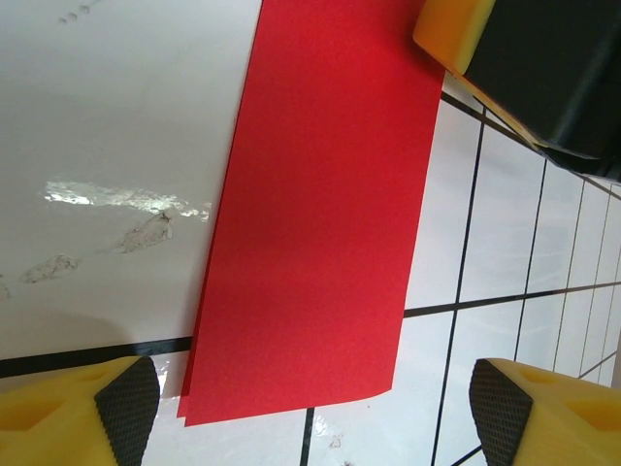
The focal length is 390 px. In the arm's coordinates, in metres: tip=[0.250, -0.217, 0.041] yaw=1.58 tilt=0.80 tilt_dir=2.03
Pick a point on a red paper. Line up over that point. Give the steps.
Red paper: pixel (301, 317)
Going straight down, the gripper lands at: (242, 336)
Error right in the picture ≈ 0.024 m
Error up in the picture ≈ 0.001 m
Picture right, in the arm's axes = (cos(yaw), sin(yaw)) = (cos(1.58), sin(1.58)) = (-0.009, 1.000)
Picture up, in the arm's axes = (-sin(yaw), cos(yaw)) = (-1.000, -0.009)
Move = error right × picture right + error up × picture up = 0.024 × (-0.009, 1.000) + 0.001 × (-1.000, -0.009) = (-0.001, 0.024) m
Goal = tip + move = (0.250, -0.217) + (-0.001, 0.024) = (0.249, -0.193) m
Length of the move = √((-0.001)² + 0.024²) = 0.024 m
Lined up before moving (within 0.02 m)? 0.024 ≥ 0.02, so no
